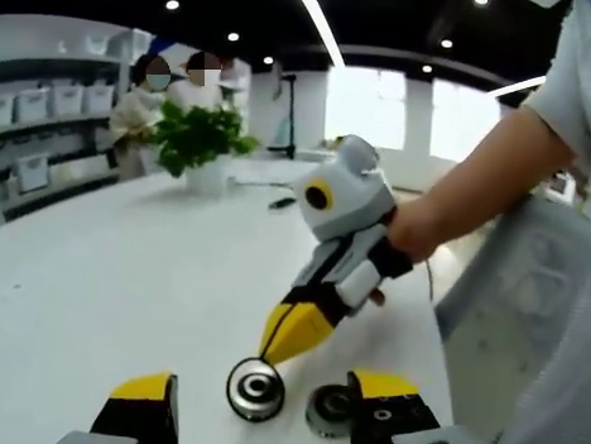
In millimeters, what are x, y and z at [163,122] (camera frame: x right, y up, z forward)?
(-398, 325, 727)

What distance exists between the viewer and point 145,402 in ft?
0.220

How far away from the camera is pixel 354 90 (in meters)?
4.508

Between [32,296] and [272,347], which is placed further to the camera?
[32,296]

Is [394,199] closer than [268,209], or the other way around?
[394,199]

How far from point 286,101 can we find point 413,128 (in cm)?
236.2

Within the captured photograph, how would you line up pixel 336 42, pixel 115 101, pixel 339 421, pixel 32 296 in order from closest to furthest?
pixel 339 421
pixel 32 296
pixel 115 101
pixel 336 42

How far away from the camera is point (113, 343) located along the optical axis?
0.667 feet

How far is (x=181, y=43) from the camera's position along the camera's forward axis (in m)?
3.073

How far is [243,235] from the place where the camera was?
50.0 centimetres

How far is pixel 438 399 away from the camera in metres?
0.174

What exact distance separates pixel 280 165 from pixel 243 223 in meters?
1.093

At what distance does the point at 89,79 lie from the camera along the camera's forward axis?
179.7 cm

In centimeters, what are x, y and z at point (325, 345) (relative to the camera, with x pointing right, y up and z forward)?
(3.2, -11.9, 24.1)

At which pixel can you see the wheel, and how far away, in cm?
(255, 391), 16.4 cm

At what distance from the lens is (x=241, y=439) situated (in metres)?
0.138

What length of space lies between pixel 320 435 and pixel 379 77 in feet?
17.355

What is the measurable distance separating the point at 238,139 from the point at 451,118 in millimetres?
4820
